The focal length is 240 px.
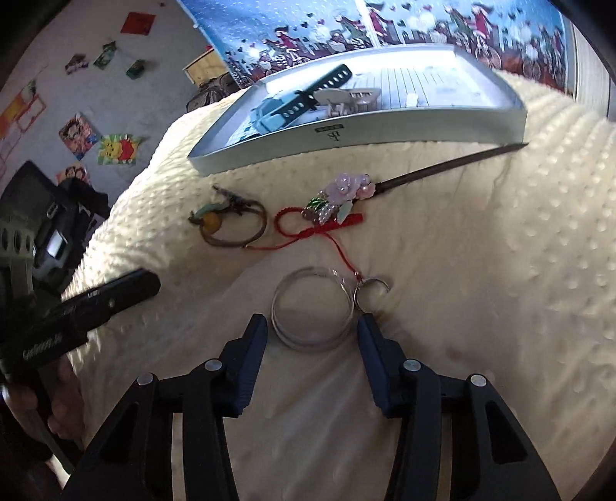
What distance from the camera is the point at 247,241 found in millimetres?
169

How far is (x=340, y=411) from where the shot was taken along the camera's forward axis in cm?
8.6

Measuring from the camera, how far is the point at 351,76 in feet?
0.539

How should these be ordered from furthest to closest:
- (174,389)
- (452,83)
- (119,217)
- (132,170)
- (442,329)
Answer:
(132,170) > (119,217) > (452,83) > (442,329) > (174,389)

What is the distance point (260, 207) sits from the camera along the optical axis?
0.588 ft

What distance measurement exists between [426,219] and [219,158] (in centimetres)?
20.4

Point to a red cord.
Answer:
(315, 231)

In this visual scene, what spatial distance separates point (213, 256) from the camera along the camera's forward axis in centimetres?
17.4

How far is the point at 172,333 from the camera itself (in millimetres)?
146

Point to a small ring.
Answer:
[371, 287]

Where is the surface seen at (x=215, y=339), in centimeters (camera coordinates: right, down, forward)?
(-5.8, 4.8, 13.1)

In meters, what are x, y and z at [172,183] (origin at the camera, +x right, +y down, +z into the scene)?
(-0.181, -0.100, 0.263)

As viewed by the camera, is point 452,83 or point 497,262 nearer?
point 497,262

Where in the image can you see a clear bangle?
[312,312]

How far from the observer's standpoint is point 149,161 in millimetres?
1619

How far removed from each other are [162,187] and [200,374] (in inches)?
11.43

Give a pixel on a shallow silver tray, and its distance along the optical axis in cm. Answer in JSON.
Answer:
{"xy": [385, 126], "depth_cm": 15.1}

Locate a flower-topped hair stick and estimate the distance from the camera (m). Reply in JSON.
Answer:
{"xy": [385, 185], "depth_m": 0.148}

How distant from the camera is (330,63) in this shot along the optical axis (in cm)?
28.8

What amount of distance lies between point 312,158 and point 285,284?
112 millimetres

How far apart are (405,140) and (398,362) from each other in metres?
0.159

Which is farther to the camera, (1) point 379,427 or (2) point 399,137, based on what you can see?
(2) point 399,137

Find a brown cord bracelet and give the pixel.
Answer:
(230, 227)
